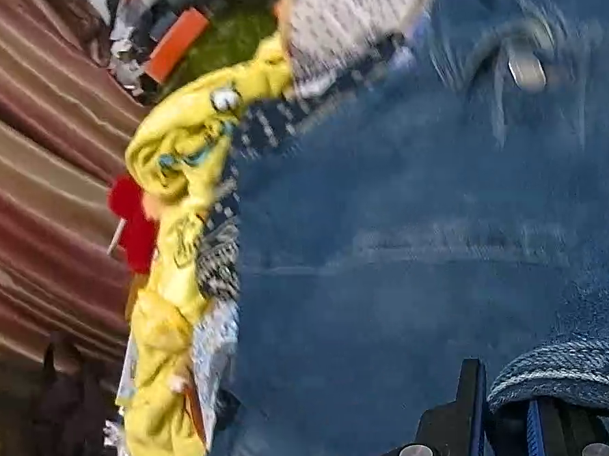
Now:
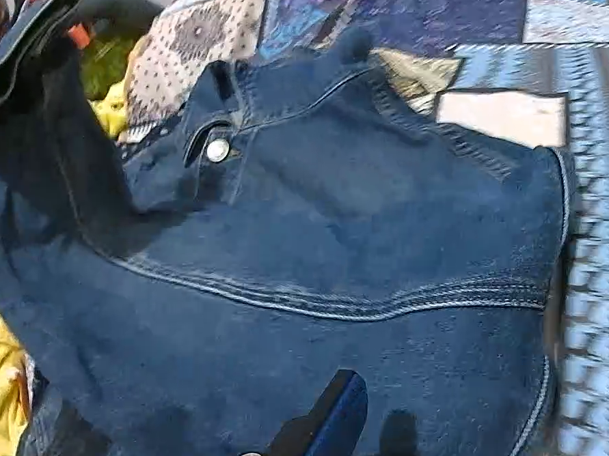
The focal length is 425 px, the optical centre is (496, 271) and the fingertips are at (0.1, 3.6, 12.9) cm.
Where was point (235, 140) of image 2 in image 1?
[555, 60]
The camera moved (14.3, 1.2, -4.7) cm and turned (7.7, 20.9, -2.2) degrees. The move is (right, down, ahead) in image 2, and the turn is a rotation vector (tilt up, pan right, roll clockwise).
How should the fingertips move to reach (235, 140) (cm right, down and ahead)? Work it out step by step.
Same point in image 1: (555, 60)
Lens distortion: too large to triangulate
Depth by eye ≈ 25.2 cm
Right of the camera ≈ -18.7 cm
Down from the camera ≈ -9.3 cm
From the fingertips = (right, down, depth) − fingertips = (-18.7, -9.3, 25.2) − (0.1, 3.6, 12.9) = (-18.8, -12.9, 12.3) cm
If I closed now, would that point be between the fingertips? no
